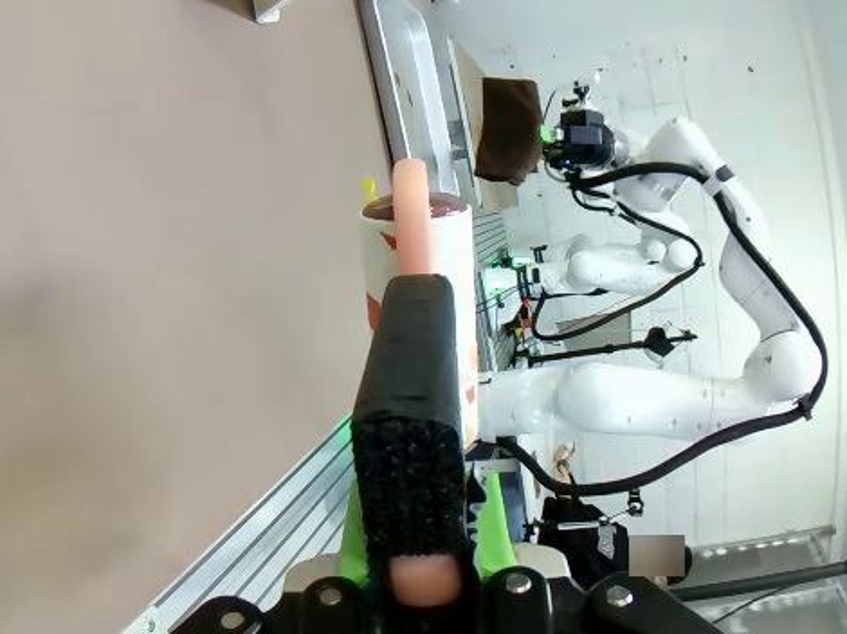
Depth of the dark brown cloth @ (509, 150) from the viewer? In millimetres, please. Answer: 879 mm.
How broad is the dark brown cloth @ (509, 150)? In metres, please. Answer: 0.080 m.
